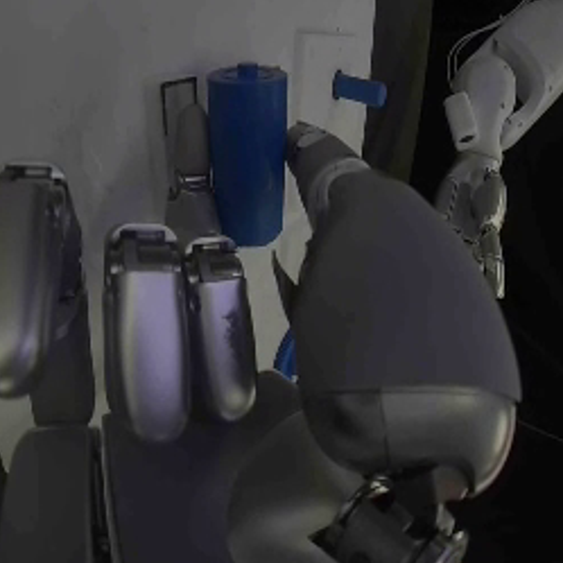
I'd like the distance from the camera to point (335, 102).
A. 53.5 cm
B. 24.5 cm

B

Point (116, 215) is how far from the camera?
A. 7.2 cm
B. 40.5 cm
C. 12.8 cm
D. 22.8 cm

C

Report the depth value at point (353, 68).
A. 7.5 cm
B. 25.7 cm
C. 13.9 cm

B

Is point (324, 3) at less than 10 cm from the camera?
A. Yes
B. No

B

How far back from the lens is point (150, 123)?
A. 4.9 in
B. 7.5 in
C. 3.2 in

A

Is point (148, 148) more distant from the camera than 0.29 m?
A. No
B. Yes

A

